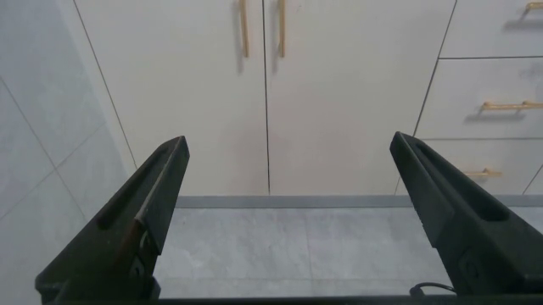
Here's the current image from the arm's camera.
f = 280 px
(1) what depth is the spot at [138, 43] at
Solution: Roughly 626 mm
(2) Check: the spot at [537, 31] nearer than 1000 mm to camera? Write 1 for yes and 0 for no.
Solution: 1
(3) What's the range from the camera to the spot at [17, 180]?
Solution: Roughly 500 mm
